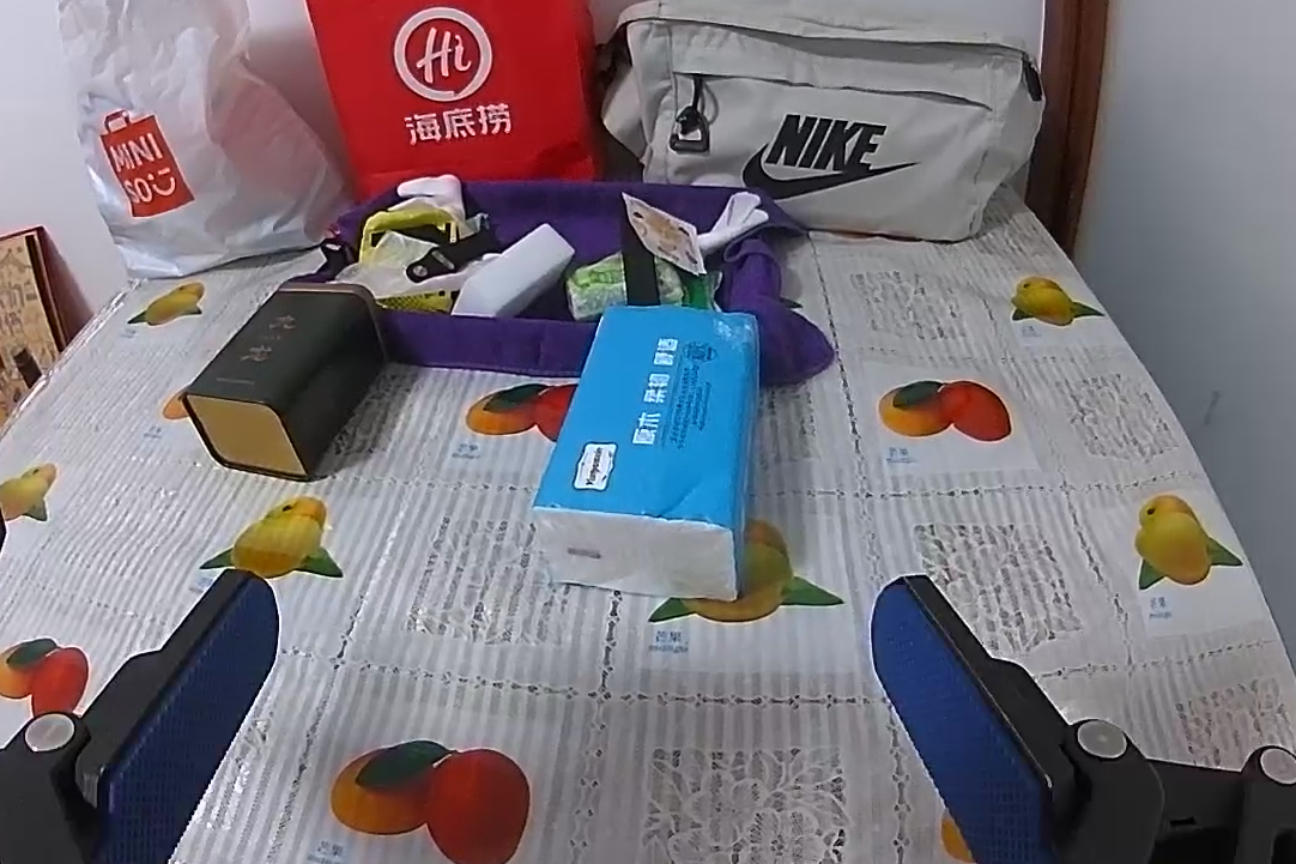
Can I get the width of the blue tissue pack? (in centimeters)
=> 8.8cm.
